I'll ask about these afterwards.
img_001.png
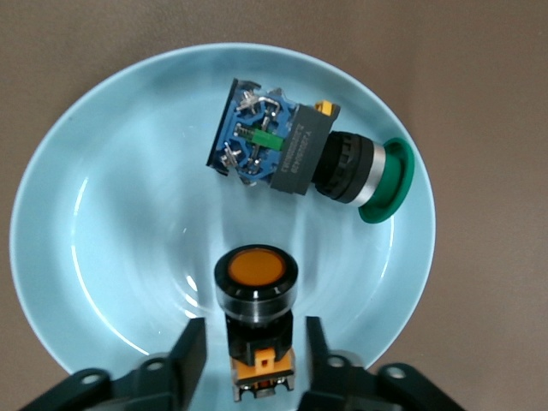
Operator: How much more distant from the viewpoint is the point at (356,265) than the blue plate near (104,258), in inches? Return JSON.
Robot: {"result_in": 1.0}
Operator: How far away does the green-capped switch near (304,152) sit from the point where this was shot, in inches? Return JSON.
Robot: {"result_in": 4.9}
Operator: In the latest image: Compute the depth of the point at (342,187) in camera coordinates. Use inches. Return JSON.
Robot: {"result_in": 5.2}
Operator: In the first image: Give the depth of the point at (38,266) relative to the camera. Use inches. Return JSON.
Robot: {"result_in": 5.5}
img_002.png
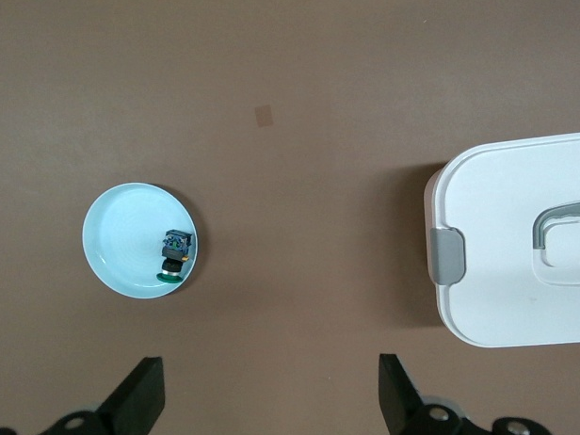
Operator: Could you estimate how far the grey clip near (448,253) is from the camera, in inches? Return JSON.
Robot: {"result_in": 15.9}
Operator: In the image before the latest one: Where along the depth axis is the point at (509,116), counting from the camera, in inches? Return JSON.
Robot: {"result_in": 6.7}
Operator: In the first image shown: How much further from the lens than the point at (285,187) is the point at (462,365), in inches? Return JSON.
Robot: {"result_in": 3.9}
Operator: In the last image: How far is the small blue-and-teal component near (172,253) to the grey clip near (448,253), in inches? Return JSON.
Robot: {"result_in": 15.3}
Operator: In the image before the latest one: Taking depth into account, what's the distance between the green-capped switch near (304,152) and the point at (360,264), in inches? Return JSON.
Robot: {"result_in": 3.3}
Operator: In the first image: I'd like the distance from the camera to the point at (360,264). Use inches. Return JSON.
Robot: {"result_in": 7.1}
